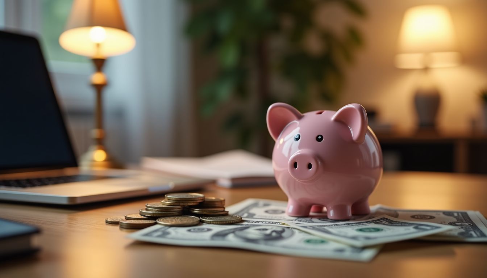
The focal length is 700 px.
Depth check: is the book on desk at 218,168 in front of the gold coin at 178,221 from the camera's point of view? no
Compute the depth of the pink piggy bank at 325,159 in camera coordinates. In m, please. 0.458 m
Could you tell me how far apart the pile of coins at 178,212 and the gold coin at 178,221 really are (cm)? 2.4 cm
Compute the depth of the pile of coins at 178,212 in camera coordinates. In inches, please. 18.3 in
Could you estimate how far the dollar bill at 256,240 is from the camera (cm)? 40.4 cm
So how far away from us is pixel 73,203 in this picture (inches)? 20.1 in
